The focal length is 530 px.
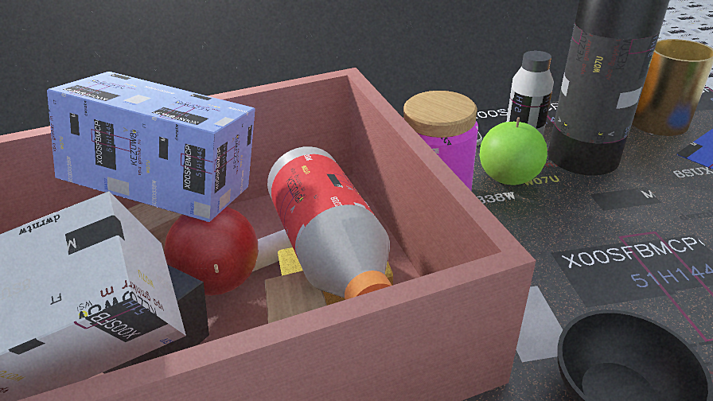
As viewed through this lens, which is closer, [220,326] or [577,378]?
[577,378]

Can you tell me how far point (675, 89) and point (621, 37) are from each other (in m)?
0.164

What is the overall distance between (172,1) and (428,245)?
69.3 centimetres

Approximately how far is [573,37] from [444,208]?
26.8 cm

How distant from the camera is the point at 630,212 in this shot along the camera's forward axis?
0.519 metres

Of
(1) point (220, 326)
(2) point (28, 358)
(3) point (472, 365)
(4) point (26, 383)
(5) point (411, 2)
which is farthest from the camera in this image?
(5) point (411, 2)

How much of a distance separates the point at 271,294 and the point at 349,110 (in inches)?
9.16

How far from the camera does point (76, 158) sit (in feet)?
1.275

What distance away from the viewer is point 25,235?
0.274 metres

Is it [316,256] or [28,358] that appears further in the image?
[316,256]

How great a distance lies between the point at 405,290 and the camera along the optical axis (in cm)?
29.1

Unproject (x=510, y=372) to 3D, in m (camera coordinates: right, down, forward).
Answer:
(0.107, 0.120, 0.370)

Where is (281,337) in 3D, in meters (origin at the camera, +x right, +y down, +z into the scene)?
(-0.038, 0.069, 0.269)

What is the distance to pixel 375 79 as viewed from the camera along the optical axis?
102.2 centimetres

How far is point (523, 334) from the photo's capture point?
410 mm

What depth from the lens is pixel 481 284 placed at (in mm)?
299

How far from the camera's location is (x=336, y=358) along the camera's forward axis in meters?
0.291
